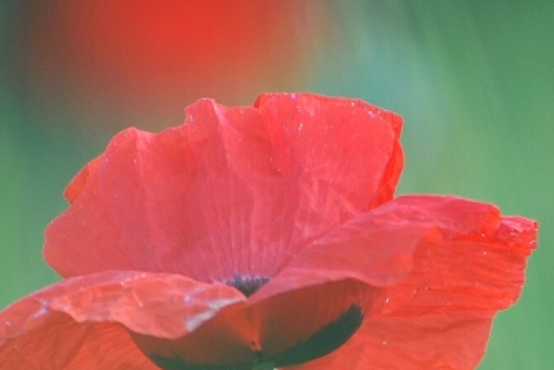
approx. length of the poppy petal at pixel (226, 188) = 0.044 m
